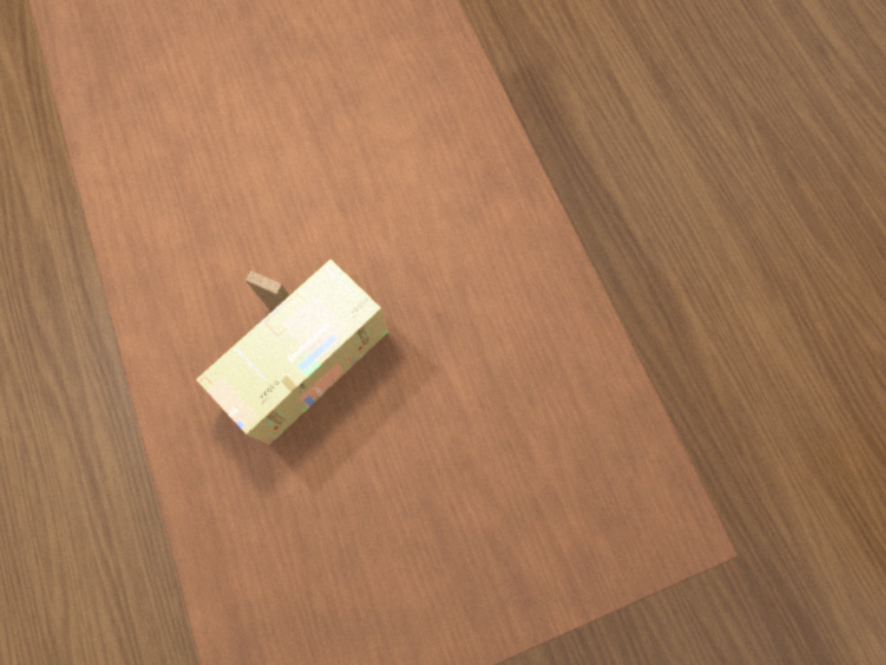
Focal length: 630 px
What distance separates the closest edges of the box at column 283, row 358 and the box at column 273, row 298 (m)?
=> 0.011 meters
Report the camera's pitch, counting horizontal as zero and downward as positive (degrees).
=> 73°
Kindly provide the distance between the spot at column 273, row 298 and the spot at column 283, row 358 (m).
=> 0.090 meters
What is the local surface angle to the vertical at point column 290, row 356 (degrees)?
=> 90°
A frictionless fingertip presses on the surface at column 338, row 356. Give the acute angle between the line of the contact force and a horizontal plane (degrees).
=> 1°
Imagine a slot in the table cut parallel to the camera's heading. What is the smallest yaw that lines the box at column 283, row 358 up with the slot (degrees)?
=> 45°
